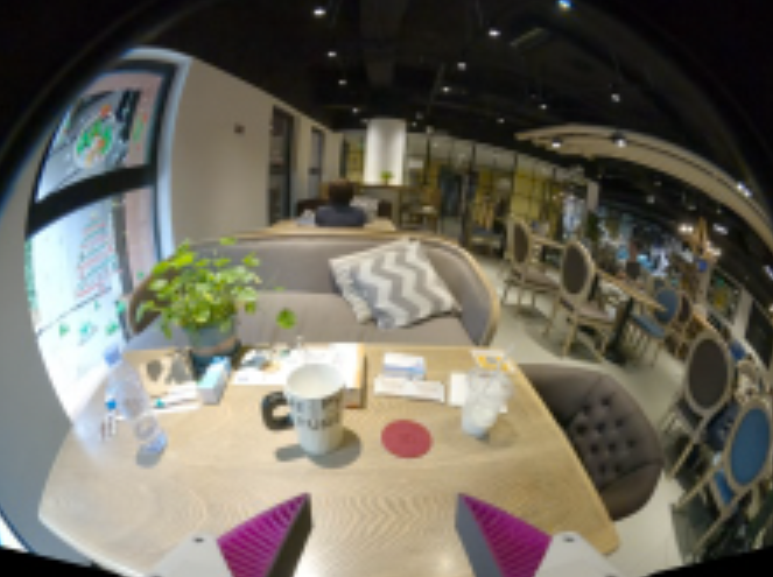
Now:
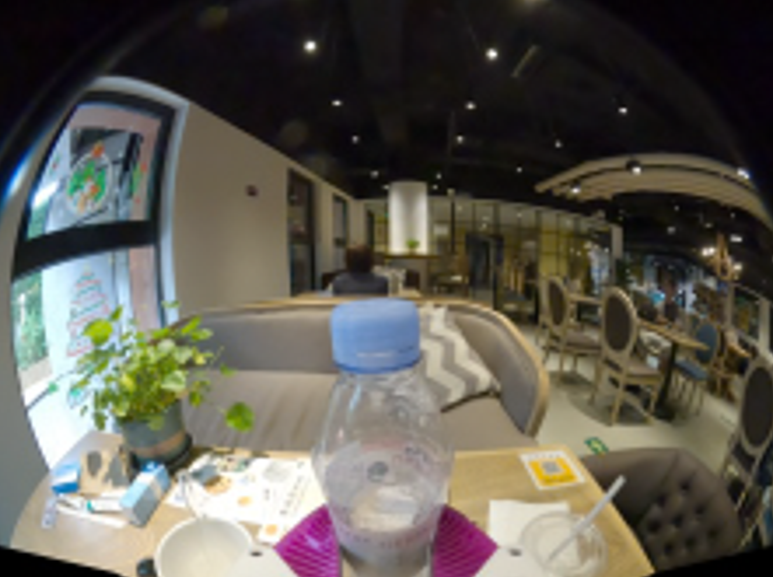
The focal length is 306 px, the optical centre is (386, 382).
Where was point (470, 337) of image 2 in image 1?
[438, 267]
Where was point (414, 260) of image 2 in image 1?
[387, 190]
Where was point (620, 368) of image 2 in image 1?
[573, 309]
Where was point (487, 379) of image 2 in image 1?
[450, 302]
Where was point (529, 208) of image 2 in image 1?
[507, 151]
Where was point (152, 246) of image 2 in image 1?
[150, 187]
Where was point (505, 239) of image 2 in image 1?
[479, 176]
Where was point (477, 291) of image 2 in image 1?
[445, 222]
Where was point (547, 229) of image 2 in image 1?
[522, 173]
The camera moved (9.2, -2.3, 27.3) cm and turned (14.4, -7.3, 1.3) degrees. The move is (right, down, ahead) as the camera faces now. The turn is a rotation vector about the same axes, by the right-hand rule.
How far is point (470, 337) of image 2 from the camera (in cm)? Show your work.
In image 1: (438, 267)
Lens distortion: small
Without the rotation = (438, 267) rotated by (-14.4, 7.3, -1.3) degrees = (473, 345)
Parallax in y = 345 - 337 = 8 px, too small to triangulate
Estimated depth ≈ 127.6 cm
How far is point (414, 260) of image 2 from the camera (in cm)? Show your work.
In image 1: (387, 190)
Lens distortion: too large to triangulate
Estimated depth ≈ 440.3 cm
